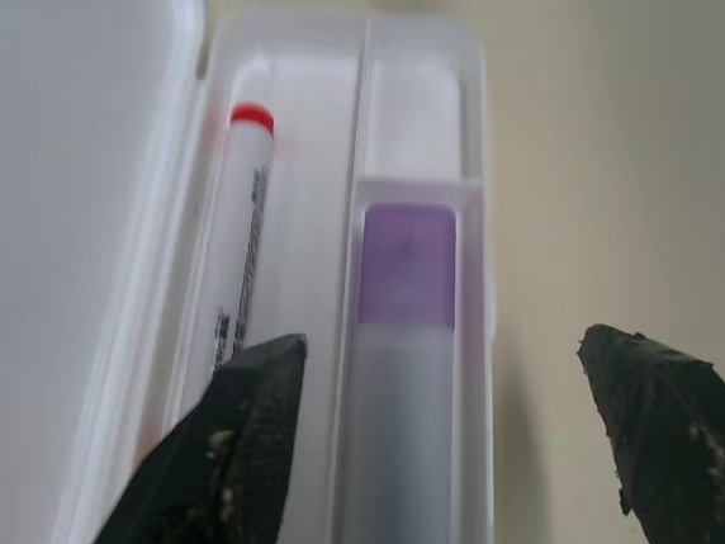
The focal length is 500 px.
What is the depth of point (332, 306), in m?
0.146
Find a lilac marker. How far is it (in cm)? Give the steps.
Location: (396, 531)
Endpoints: (348, 405), (452, 406)
Apparent size = sqrt((452 - 348)^2 + (406 - 405)^2) = 104 px
True size: about 2.9 cm
Distance = focal length * true size / apparent size = 500 * 2.9 / 104 = 13.9 cm
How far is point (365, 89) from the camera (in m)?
0.170
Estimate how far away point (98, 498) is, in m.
0.120
